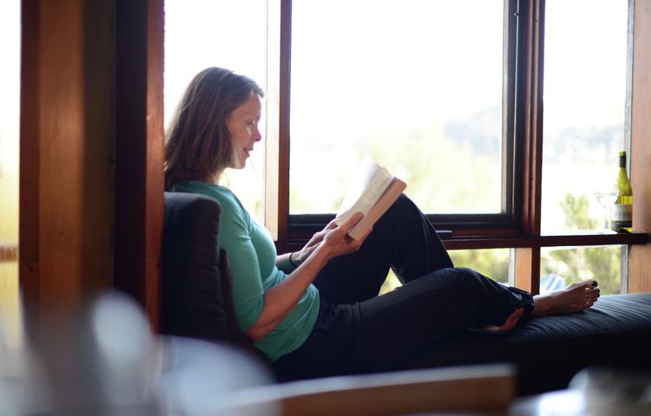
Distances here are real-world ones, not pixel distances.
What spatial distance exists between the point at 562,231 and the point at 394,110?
1.07 metres

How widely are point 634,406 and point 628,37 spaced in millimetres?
3285

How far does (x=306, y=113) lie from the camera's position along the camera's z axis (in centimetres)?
286

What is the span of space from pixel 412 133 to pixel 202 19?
103cm

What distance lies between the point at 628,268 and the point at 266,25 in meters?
2.19

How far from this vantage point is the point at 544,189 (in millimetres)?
3377

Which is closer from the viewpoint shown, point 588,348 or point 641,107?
point 588,348

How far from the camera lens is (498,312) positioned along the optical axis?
2018 millimetres

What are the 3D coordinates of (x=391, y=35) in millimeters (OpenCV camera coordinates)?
(292, -760, 3014)

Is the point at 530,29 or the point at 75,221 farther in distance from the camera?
the point at 530,29

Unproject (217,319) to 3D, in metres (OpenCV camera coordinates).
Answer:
(-0.23, 0.24, 1.49)

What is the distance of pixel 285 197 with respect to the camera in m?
2.71

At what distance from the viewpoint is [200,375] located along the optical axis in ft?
2.44

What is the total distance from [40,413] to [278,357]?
3.93ft

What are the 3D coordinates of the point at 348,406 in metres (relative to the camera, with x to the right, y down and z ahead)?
(0.02, 0.20, 0.69)

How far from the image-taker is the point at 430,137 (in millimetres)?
3107

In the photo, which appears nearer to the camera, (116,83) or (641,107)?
(116,83)

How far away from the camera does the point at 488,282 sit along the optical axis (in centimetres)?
203

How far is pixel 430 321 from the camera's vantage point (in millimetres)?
1917

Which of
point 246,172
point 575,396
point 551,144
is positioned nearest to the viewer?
point 575,396

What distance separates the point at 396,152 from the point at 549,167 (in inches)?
33.9

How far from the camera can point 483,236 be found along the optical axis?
318 centimetres

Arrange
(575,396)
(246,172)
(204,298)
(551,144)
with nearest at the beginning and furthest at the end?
1. (575,396)
2. (204,298)
3. (246,172)
4. (551,144)
